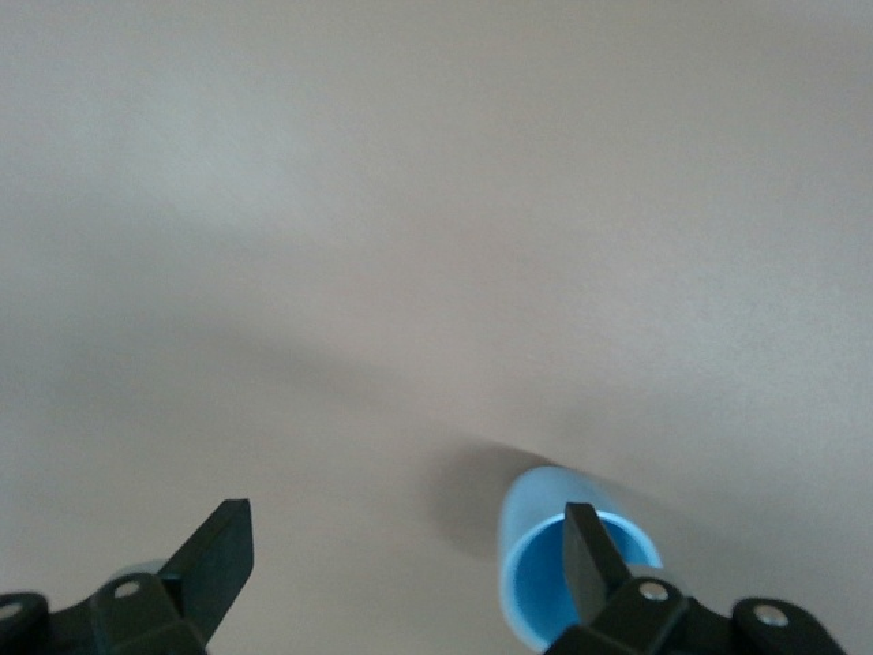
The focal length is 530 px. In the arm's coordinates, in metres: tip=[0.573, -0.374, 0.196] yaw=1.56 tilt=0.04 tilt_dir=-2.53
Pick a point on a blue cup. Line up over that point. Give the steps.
Blue cup: at (538, 607)
Going straight down, the gripper lands at: (432, 410)
Error right in the picture ≈ 0.057 m
Error up in the picture ≈ -0.088 m
Picture right, in the arm's axes = (cos(yaw), sin(yaw)) = (cos(1.56), sin(1.56)) = (0.011, 1.000)
Picture up, in the arm's axes = (-sin(yaw), cos(yaw)) = (-1.000, 0.011)
Move = error right * picture right + error up * picture up = 0.057 * (0.011, 1.000) + (-0.088) * (-1.000, 0.011) = (0.089, 0.056) m
Target = tip + move = (0.573, -0.374) + (0.089, 0.056) = (0.662, -0.318) m
Length of the move = sqrt(0.089^2 + 0.056^2) = 0.105 m
Lined up before the move (within 0.02 m)? 0.105 >= 0.02, so no
